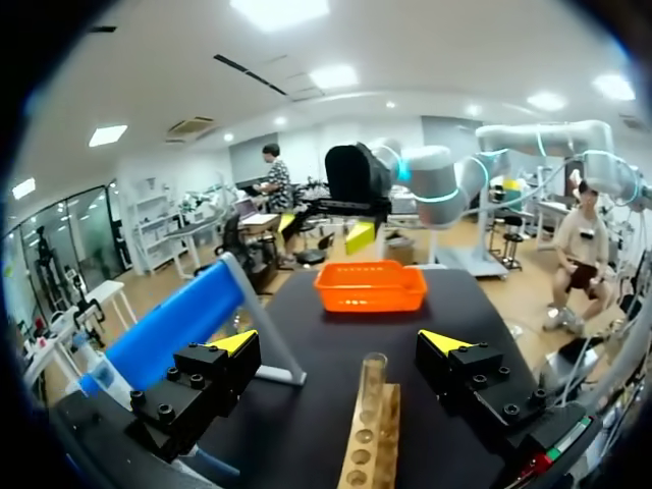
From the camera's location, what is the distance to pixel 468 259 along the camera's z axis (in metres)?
2.250

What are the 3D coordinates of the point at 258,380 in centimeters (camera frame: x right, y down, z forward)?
(-16.1, 25.9, 37.2)

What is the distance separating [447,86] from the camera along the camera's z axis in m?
2.428

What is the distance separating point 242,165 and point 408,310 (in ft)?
21.063

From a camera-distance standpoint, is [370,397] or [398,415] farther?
[398,415]

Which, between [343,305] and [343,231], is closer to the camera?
[343,305]

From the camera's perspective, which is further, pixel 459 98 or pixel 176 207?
pixel 176 207

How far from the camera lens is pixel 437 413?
0.264 m

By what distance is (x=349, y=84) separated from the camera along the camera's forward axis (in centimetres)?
266.5

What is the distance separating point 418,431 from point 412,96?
429.9cm

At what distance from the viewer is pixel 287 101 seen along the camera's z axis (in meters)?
3.103

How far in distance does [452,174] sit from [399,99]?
13.228 ft

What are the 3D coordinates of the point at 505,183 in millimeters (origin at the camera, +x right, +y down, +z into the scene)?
(3664, -1537, 3424)

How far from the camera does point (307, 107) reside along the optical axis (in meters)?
3.380

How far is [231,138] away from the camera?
443.0cm

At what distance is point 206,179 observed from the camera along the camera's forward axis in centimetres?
479.2

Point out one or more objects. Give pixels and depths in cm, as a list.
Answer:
- test tube (374, 380): 27.8 cm

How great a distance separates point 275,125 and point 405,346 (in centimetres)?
533.8
